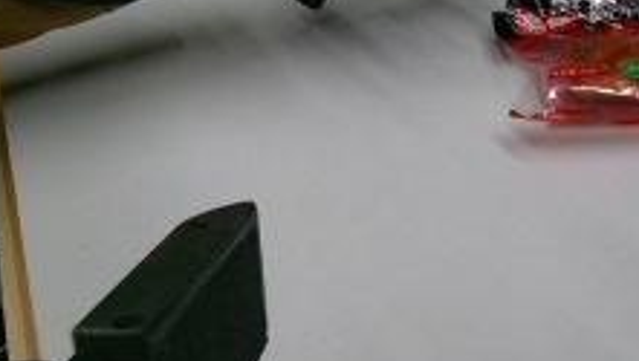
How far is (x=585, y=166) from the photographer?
29.3 cm

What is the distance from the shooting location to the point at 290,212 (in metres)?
0.30

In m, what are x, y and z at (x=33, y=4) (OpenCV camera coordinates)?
(-0.150, -0.094, 0.367)

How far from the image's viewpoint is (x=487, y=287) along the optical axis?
0.25 meters

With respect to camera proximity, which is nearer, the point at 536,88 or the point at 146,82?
the point at 536,88

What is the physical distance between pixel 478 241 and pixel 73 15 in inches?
10.37

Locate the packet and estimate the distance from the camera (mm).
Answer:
(605, 59), 325 mm

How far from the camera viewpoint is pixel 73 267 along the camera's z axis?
0.967ft

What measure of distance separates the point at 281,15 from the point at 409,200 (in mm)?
219

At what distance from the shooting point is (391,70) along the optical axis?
1.259ft

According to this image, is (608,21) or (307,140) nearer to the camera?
(307,140)

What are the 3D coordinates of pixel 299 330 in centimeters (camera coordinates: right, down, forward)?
(-0.7, 5.8, 24.6)

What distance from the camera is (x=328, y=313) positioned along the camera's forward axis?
25.0cm

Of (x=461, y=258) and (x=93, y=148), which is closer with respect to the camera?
(x=461, y=258)

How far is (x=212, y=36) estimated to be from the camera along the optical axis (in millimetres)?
447

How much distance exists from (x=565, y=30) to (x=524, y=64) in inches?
1.54

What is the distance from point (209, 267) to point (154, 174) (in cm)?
26.6

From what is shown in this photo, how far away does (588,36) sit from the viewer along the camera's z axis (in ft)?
1.15
